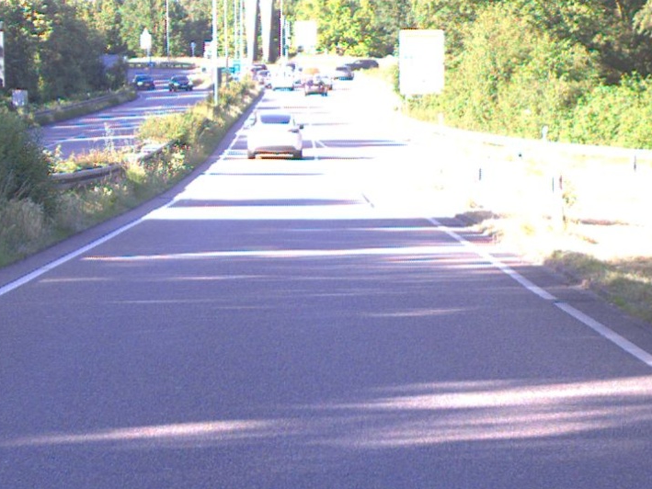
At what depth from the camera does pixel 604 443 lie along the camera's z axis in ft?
51.8

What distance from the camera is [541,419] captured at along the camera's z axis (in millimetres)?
17082

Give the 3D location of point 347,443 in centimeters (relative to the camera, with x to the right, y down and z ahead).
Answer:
(11, 98, 1567)

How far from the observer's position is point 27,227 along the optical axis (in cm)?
3797

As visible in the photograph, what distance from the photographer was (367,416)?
17.1 m

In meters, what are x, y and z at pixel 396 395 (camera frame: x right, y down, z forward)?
(0.41, 0.88, 18.43)

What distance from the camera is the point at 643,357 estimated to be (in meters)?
22.0

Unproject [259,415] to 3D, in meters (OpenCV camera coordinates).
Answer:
(-0.36, 0.92, 17.16)

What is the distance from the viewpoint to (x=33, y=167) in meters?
43.7

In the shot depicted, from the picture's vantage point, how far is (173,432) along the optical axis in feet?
52.6

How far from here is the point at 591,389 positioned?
1920cm

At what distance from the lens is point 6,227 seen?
124 ft
